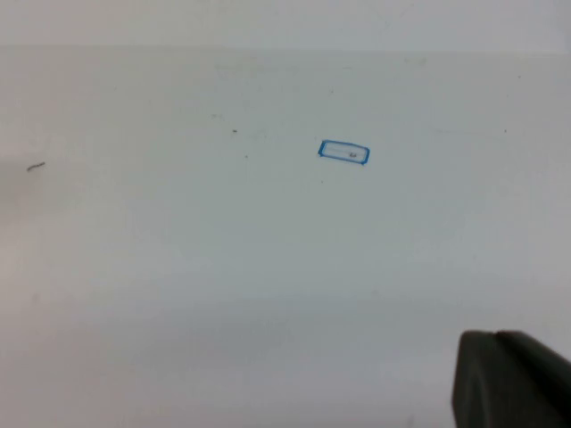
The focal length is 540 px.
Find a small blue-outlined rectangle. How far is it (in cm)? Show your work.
Pixel: (340, 151)
Opposite edges: (320, 146), (368, 156)
Span in pixels = √((368 − 320)² + (156 − 146)²) = 49 px
Actual span ≈ 3.8 cm
Depth = focal length × actual span ÷ span in pixels = 540 × 3.8 ÷ 49 = 41.9 cm
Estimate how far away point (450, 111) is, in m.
0.474
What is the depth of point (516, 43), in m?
0.559
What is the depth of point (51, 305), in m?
0.297
